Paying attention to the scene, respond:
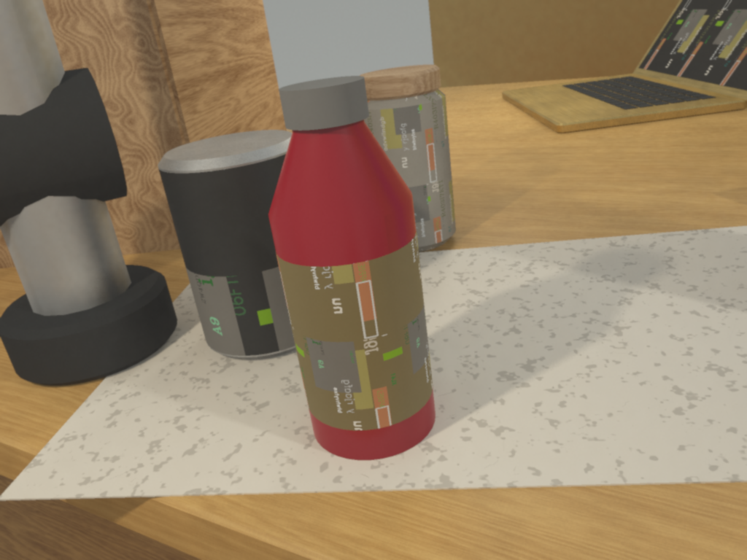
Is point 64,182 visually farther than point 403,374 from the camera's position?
Yes

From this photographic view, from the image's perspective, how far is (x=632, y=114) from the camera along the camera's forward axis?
0.726 m

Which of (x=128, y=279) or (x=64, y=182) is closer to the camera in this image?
(x=64, y=182)

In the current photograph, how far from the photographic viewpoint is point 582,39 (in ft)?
13.328

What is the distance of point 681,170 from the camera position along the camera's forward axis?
0.539 meters

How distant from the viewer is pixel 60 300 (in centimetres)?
32.7

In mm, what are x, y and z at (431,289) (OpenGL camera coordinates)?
(36, -6, -382)

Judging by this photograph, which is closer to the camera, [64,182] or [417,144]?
[64,182]

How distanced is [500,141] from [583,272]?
0.396 meters

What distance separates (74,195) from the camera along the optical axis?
0.315 m

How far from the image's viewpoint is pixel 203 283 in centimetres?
31.4

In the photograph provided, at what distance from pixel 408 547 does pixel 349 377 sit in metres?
0.062

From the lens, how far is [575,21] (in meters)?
4.068

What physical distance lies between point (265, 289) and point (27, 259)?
127mm

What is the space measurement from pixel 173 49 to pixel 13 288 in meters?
0.228

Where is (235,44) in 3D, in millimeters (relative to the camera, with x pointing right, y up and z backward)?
(-147, 252, -653)

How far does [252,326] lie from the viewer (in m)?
0.317
